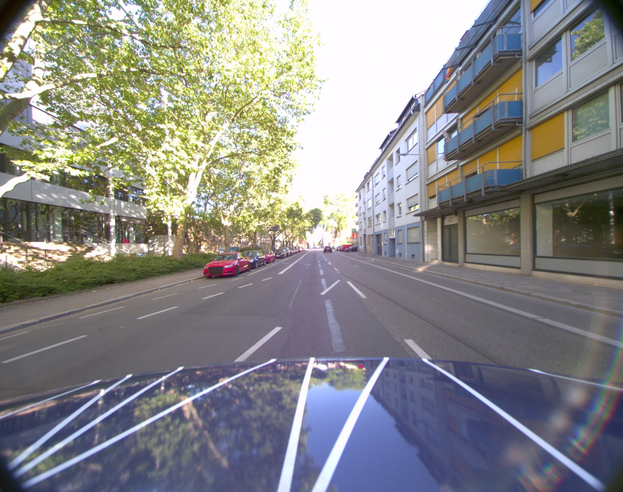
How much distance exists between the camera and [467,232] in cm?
1266

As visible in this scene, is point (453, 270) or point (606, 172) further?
point (453, 270)

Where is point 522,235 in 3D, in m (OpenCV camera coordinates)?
(8.78, -0.56, 9.13)

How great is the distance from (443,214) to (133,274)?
60.3 ft

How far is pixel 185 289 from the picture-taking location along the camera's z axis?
9.94 m

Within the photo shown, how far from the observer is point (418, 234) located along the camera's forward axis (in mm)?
18725

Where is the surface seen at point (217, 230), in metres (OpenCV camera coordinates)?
(-23.36, -4.36, 53.83)

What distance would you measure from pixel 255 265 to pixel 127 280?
794 centimetres

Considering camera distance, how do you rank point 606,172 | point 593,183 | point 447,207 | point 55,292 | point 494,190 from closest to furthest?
point 606,172 → point 593,183 → point 55,292 → point 494,190 → point 447,207

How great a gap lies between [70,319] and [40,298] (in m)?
2.38

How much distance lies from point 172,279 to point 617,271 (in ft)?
58.5

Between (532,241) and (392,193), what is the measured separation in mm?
18230

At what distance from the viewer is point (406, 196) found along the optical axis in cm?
2065

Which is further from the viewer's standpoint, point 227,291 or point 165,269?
point 165,269

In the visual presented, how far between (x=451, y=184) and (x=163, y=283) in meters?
15.7

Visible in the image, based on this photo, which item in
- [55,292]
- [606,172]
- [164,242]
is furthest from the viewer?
[164,242]

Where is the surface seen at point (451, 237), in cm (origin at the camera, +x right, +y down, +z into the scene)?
(892, -70, 1406)

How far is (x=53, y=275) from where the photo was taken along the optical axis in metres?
8.33

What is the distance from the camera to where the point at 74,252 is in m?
14.9

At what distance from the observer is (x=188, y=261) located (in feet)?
50.2

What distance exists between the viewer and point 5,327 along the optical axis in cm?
511

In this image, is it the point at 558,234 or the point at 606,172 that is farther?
the point at 558,234

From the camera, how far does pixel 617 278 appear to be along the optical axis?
6.39 meters
